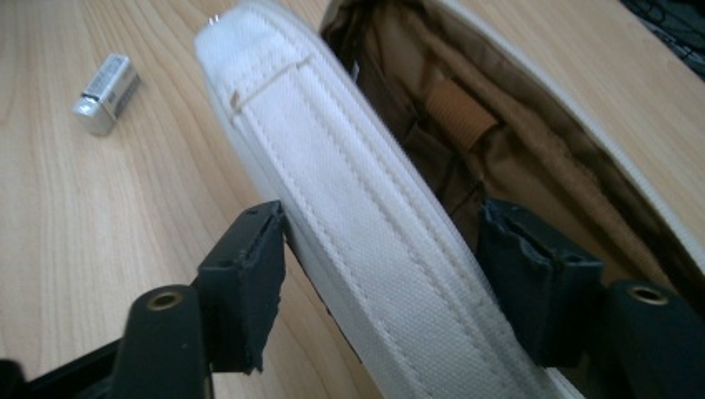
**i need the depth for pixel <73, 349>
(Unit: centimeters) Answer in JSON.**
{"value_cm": 15.1}

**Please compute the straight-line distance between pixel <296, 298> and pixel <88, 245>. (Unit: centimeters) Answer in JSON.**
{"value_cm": 10.2}

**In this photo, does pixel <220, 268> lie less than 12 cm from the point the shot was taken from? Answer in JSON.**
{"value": true}

